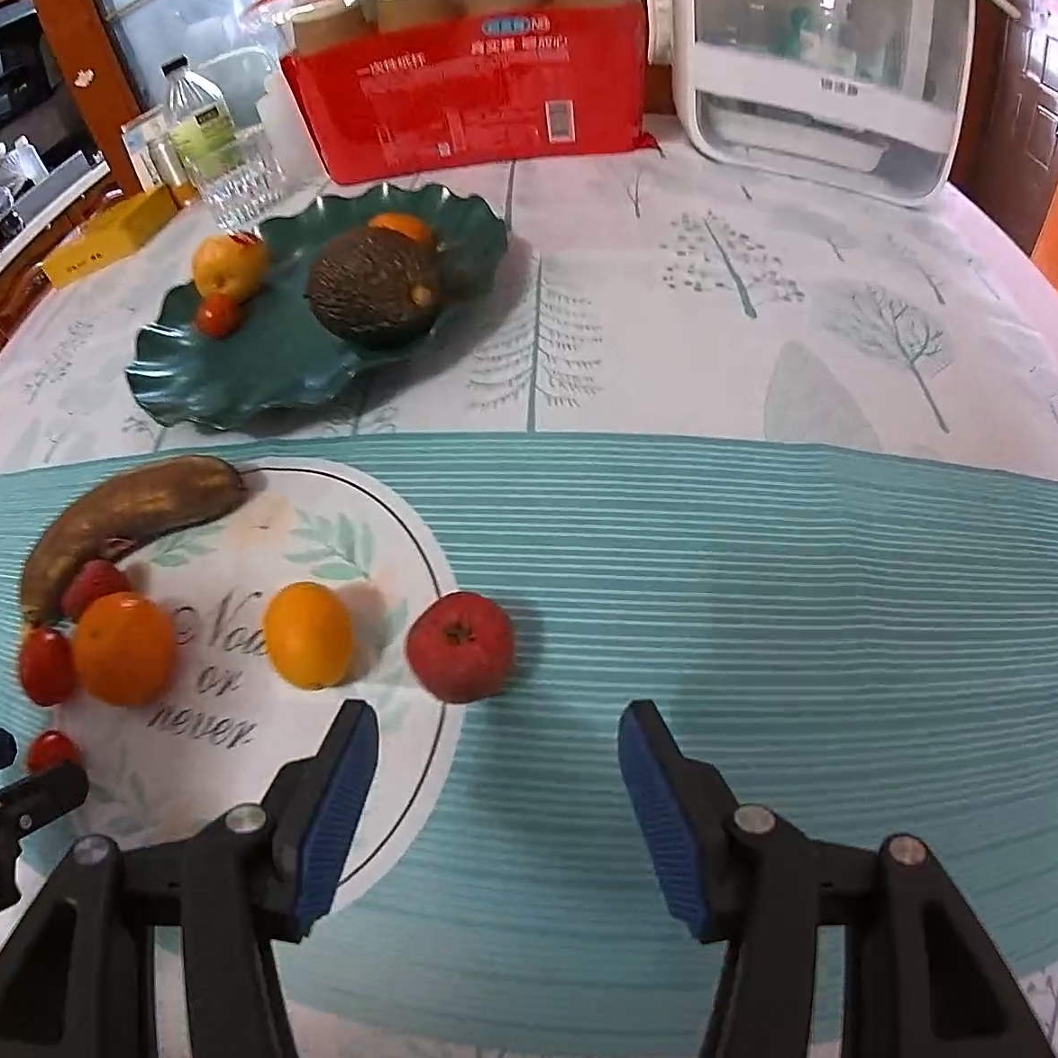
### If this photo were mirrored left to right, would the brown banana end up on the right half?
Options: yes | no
yes

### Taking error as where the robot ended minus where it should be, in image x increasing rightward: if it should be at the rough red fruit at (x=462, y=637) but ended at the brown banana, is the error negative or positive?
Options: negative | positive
negative

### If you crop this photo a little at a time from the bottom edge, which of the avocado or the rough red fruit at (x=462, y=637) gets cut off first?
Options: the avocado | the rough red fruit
the rough red fruit

